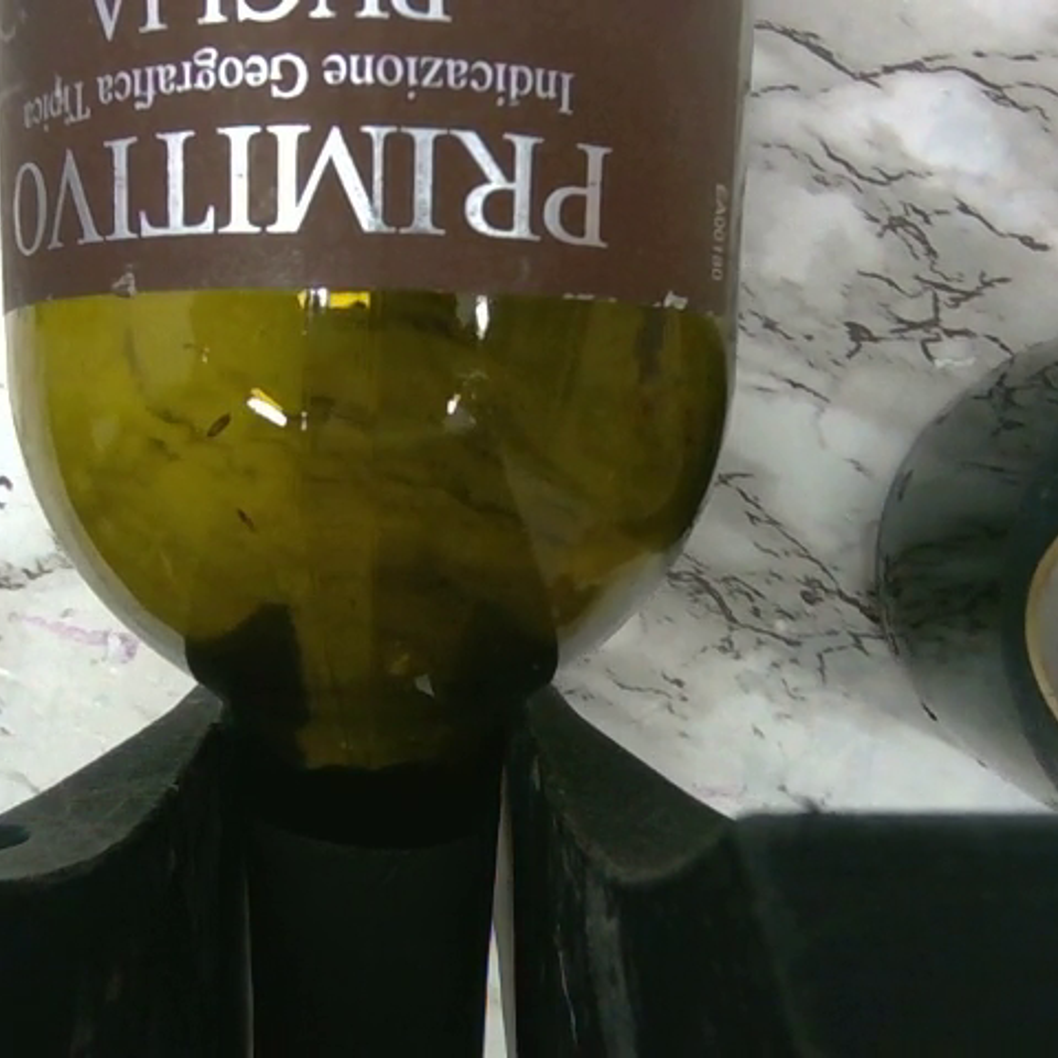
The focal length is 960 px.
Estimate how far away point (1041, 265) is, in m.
0.15
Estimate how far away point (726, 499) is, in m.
0.16
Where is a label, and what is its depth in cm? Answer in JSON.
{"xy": [258, 144], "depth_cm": 6.5}
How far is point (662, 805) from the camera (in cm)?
8.2
